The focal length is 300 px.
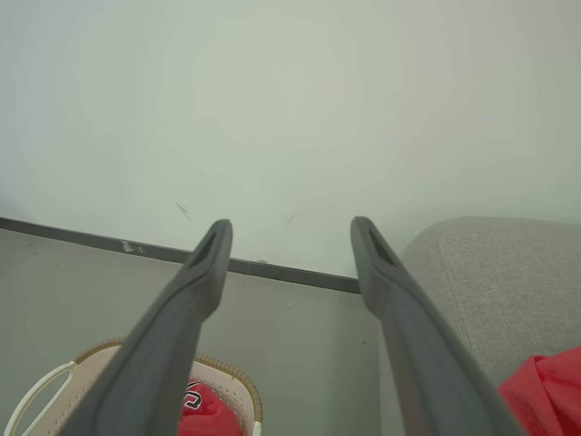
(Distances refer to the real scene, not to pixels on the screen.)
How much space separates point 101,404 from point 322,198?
0.544 meters

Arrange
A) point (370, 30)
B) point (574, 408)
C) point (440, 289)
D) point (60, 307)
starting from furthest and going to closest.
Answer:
point (60, 307) → point (370, 30) → point (440, 289) → point (574, 408)

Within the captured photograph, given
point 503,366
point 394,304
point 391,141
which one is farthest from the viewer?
point 391,141

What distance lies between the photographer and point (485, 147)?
0.466 meters

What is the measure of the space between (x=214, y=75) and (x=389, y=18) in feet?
0.896

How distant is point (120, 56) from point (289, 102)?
0.310m

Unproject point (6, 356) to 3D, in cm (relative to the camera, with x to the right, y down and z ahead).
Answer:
(-56.3, 27.6, 54.8)

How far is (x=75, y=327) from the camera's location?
2.008 ft

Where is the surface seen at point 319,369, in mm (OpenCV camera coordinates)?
(54, 283, 565)

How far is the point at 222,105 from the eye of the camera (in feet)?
1.692

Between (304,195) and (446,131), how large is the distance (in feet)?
0.847

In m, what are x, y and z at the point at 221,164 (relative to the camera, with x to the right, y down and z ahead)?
(-0.136, -0.105, 0.585)

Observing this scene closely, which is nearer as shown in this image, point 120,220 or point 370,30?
point 370,30

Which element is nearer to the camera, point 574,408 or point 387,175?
point 574,408

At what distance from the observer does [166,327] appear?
0.068 metres

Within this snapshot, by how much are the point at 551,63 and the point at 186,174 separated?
1.997 ft

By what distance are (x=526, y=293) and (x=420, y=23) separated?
0.344 m

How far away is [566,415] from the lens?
0.169 meters

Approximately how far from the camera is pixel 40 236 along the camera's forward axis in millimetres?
848

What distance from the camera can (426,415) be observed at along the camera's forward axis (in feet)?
0.180

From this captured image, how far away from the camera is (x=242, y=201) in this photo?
24.75 inches

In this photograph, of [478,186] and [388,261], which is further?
[478,186]

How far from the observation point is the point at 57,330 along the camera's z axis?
1.978ft
